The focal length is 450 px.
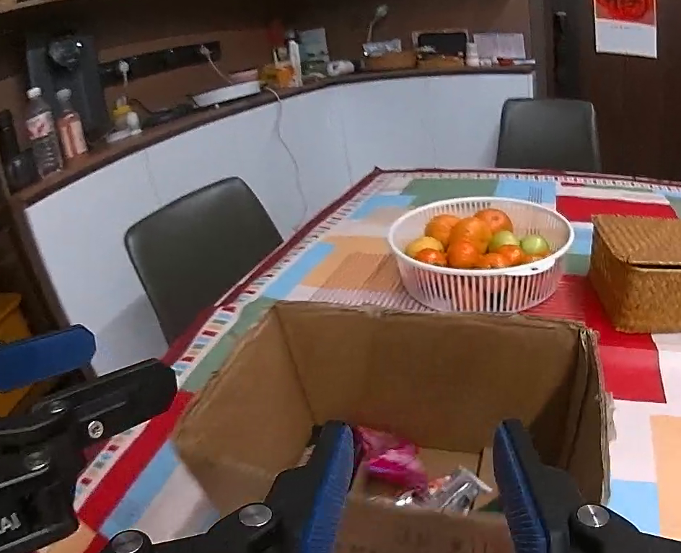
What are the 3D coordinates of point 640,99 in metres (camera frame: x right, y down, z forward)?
(1.489, -0.972, 1.788)

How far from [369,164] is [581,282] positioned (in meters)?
1.666

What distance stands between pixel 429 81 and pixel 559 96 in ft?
2.489

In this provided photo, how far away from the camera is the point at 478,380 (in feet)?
0.991

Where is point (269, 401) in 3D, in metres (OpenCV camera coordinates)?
(-0.057, 0.096, 0.334)

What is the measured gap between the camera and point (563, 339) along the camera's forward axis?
25.9 centimetres

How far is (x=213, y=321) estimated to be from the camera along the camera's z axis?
2.059 ft

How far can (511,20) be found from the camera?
69.23 inches

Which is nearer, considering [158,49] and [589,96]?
[158,49]

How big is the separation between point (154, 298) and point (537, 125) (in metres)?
1.415

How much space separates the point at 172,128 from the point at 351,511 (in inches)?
49.06

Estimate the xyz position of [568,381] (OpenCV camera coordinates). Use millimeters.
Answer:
(156, 72, 272)

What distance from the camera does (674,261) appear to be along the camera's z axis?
39.8 cm

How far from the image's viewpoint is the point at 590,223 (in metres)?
0.733

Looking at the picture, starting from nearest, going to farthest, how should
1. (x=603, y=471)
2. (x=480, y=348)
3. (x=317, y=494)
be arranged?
(x=317, y=494)
(x=603, y=471)
(x=480, y=348)

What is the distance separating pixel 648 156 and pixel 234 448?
2471 mm

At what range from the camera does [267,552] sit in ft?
0.220

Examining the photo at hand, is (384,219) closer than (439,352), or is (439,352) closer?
(439,352)

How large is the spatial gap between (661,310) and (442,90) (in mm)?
1646

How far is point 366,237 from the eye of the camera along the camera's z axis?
818 millimetres

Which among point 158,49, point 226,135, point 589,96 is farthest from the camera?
point 589,96

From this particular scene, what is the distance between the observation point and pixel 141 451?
0.431 meters

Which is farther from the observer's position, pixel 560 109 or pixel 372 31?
pixel 372 31
